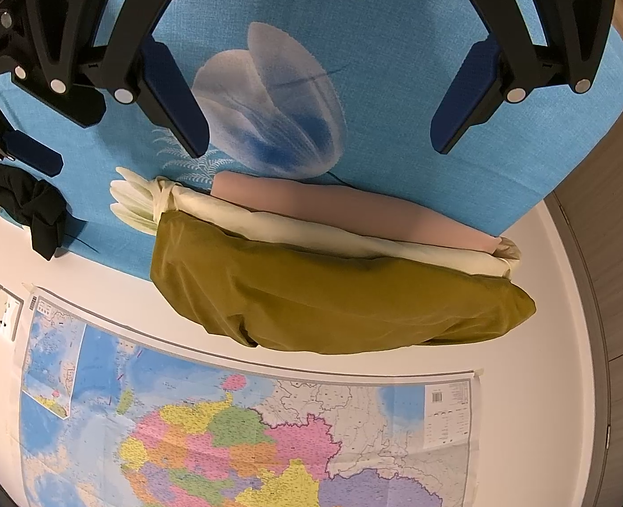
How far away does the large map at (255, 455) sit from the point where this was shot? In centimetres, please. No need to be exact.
approx. 32 centimeters
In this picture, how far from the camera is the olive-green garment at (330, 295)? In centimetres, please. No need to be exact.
approx. 23 centimeters
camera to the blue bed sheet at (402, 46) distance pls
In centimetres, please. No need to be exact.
approx. 13 centimeters
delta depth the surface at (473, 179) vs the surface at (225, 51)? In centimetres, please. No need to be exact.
approx. 7 centimeters
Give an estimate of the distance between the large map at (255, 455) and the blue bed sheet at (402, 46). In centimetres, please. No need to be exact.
approx. 50 centimeters
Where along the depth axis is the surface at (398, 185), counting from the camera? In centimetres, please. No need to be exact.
approx. 24 centimeters
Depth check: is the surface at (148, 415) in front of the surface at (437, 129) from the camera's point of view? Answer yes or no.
no
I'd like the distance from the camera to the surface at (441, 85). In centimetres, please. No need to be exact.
approx. 15 centimeters
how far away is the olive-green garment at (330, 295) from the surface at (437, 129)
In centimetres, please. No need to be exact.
approx. 16 centimeters
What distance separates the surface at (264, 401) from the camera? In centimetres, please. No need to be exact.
approx. 37 centimeters
